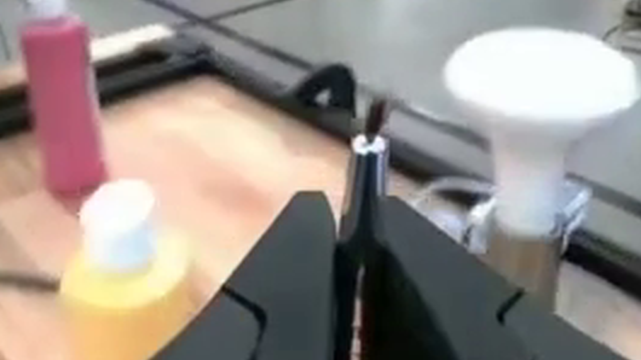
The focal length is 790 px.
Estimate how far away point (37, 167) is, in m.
0.659
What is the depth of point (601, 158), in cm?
229.5
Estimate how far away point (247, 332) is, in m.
0.067
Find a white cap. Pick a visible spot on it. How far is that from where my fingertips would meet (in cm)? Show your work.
Where the fingertips would meet: at (350, 226), depth ~ 10.9 cm
White cap: at (119, 206), depth ~ 29.4 cm
Forward = object depth - fingertip depth = 29.4 - 10.9 = 18.5 cm
Right of the fingertips ~ -6.8 cm
Down from the fingertips ~ 2.4 cm
Distance = sqrt(forward**2 + right**2 + down**2) = sqrt(18.5**2 + (-6.8)**2 + 2.4**2) = 19.9 cm
